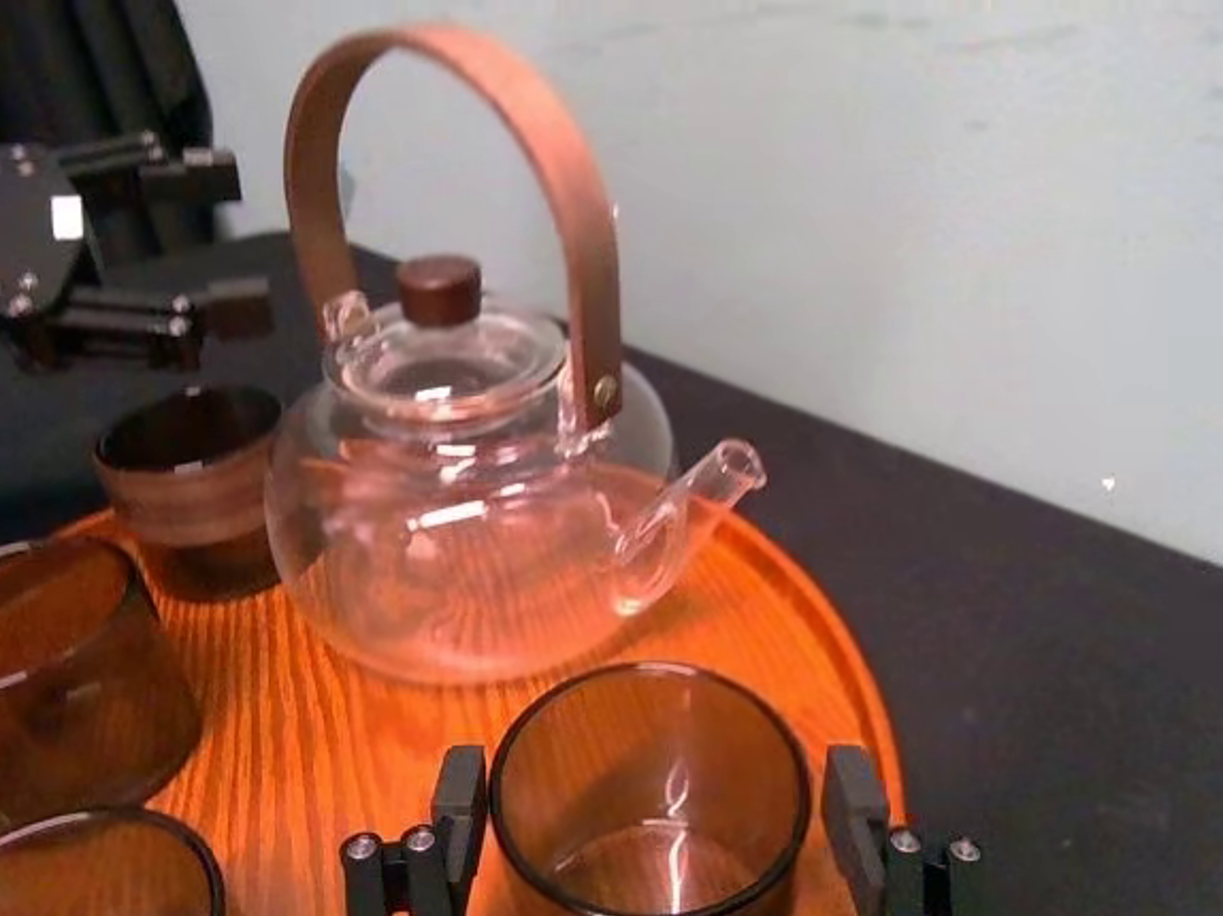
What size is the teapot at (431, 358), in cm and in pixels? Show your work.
Real size ≈ 19.3 cm
Opposite edges: (293, 106), (591, 649)
Size in the image = √((591 - 293)² + (649 - 106)²) = 619 px
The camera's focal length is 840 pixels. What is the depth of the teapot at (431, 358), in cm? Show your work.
Distance = focal length · real size / size in the image = 840 · 19.3 / 619 = 26.2 cm
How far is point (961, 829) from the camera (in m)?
0.23
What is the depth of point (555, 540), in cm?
25.5
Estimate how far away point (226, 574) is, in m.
0.32
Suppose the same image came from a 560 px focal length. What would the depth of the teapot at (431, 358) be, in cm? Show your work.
Distance = focal length · real size / size in the image = 560 · 19.3 / 619 = 17.5 cm
